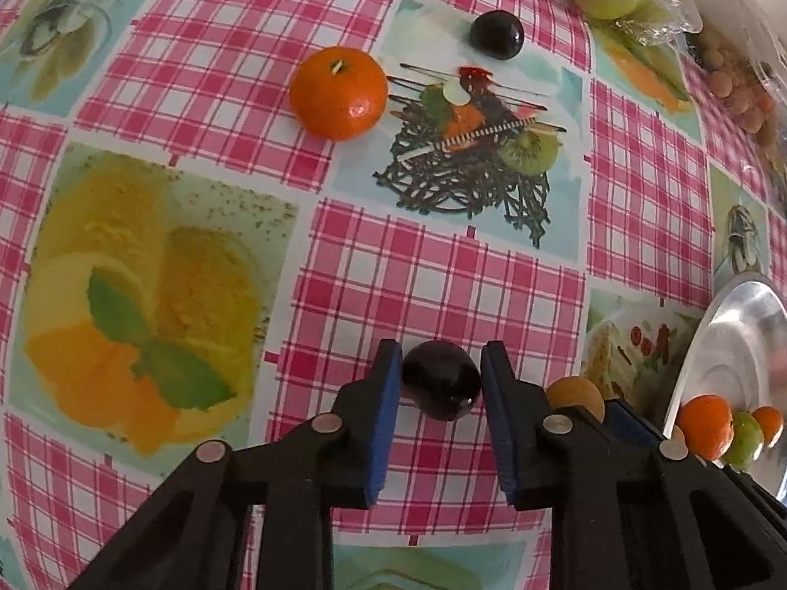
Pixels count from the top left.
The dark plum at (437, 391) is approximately 2.9 cm in width.
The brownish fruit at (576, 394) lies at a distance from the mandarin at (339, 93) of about 13.6 cm.
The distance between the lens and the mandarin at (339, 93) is 12.2 cm.
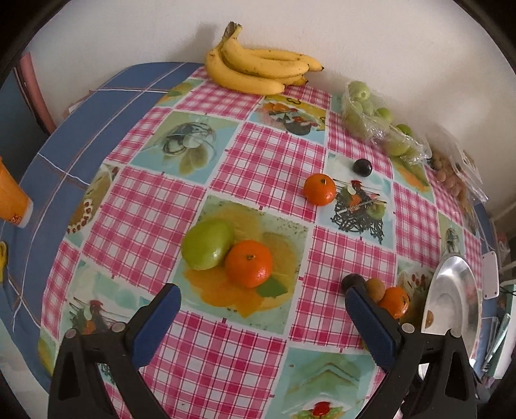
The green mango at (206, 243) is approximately 5.0 cm in width.
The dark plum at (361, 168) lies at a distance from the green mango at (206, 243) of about 22.1 cm.
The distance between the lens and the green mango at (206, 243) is 15.6 cm.
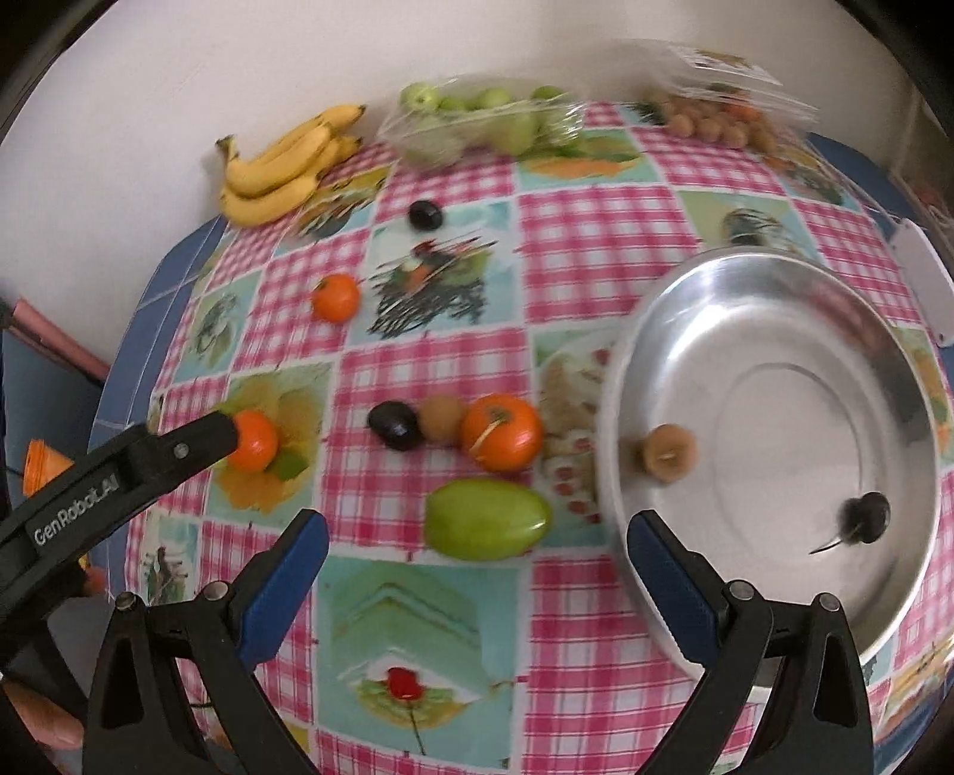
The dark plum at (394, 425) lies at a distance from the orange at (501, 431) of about 5.7 cm.
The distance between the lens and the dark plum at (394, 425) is 18.0 cm.
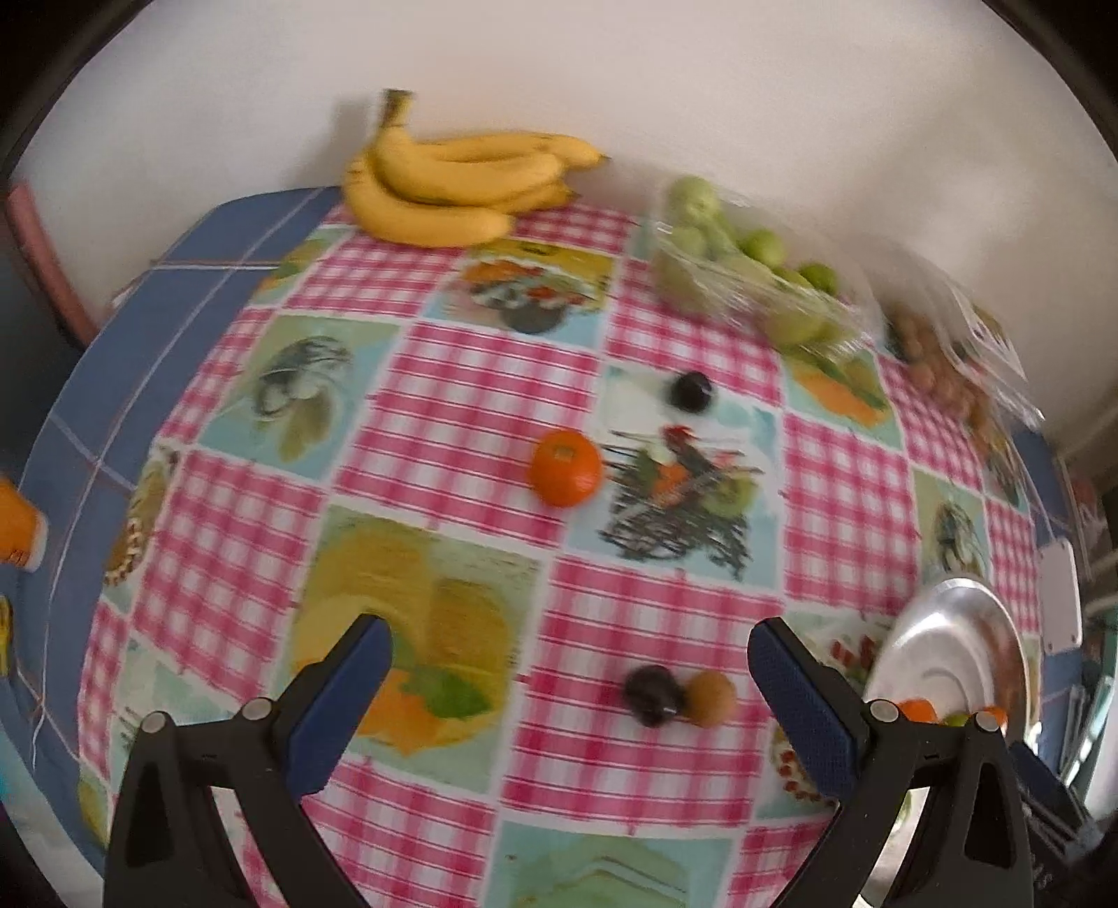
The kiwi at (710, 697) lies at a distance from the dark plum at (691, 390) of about 16.0 cm.
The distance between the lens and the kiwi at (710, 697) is 16.3 cm.
